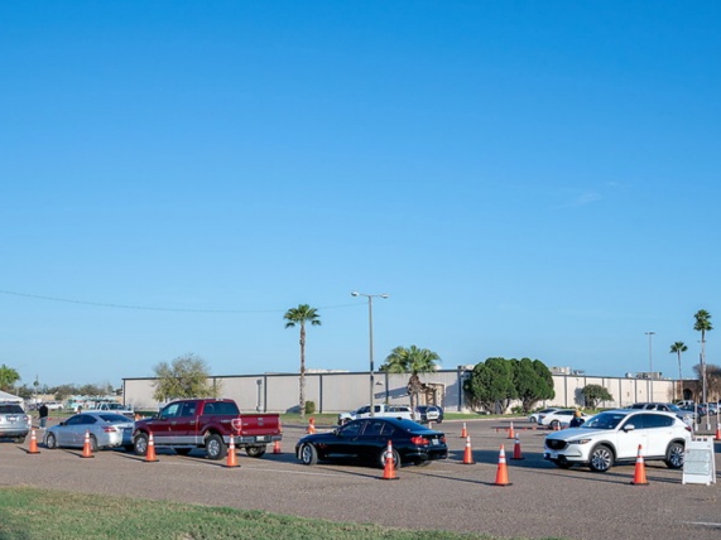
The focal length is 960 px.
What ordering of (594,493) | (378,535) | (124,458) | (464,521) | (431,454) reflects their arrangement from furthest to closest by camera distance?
(124,458), (431,454), (594,493), (464,521), (378,535)

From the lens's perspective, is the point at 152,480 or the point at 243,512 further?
the point at 152,480

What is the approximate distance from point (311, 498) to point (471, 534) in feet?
18.3

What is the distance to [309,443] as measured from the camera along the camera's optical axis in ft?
85.2

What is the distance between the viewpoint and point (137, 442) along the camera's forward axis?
100 feet

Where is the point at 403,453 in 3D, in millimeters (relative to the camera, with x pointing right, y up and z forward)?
(1095, -4690, 24291)

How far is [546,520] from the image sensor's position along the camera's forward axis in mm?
14248

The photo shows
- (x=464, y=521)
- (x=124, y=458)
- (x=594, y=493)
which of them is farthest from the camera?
(x=124, y=458)

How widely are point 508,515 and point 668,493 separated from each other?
5061 millimetres

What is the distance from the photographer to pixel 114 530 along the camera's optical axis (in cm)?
1231

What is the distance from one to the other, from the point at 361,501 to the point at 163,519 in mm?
4586

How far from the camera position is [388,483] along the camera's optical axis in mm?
20640

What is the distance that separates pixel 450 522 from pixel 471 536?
7.13 ft

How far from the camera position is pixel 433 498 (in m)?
17.4

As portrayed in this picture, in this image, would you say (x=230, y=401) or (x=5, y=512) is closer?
(x=5, y=512)

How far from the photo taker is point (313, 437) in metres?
26.0

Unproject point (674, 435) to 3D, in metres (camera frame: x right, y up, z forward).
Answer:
(8.18, -4.32, 24.71)

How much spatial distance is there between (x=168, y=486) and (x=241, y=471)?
4269 mm

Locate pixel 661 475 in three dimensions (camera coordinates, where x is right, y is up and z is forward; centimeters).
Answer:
(723, -494, 2283)

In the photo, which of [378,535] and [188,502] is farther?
[188,502]

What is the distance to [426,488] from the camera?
19.4 m

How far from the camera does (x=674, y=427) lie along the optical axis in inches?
982

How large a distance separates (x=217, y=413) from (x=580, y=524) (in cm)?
1726
